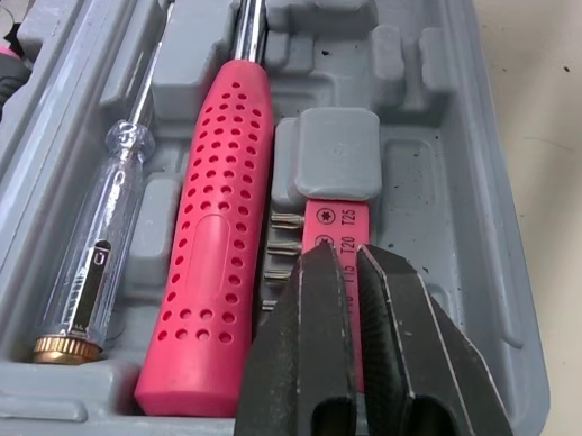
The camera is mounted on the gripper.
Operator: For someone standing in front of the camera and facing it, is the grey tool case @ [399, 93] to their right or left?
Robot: left
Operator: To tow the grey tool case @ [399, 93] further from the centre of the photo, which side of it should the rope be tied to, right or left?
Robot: right
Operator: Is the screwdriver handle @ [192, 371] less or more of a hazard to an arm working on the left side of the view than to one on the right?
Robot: more
